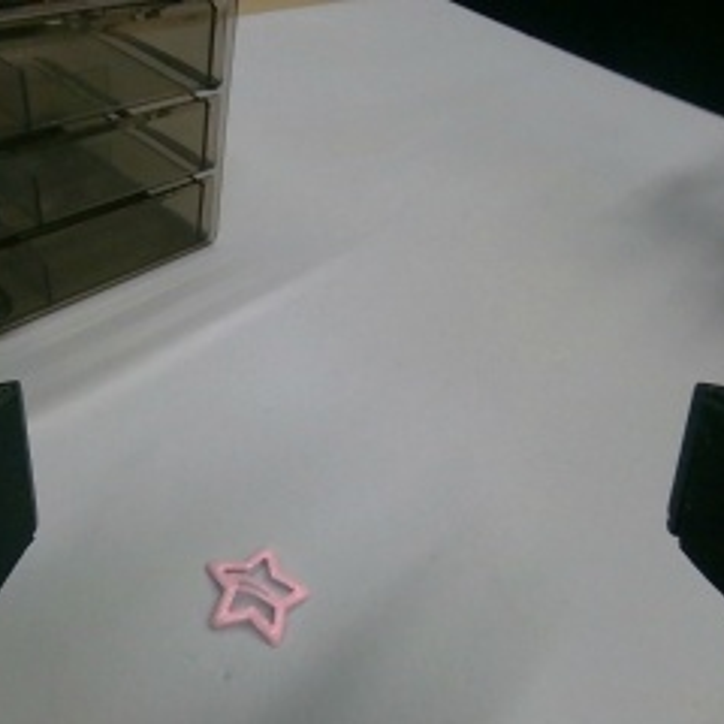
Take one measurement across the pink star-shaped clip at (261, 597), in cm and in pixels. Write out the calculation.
Physical span ≈ 2.6 cm
Edge pixels: (217, 600), (307, 595)
Apparent span = √((307 − 217)² + (600 − 595)²) = 90 px
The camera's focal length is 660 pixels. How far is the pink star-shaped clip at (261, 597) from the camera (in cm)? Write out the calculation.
Depth = focal length × physical span ÷ apparent span = 660 × 2.6 ÷ 90 = 19.1 cm
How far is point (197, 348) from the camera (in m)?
0.25
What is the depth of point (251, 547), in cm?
19.4
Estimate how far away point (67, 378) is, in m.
0.23
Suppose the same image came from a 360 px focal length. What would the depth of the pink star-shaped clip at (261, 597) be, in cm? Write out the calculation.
Depth = focal length × physical span ÷ apparent span = 360 × 2.6 ÷ 90 = 10.4 cm
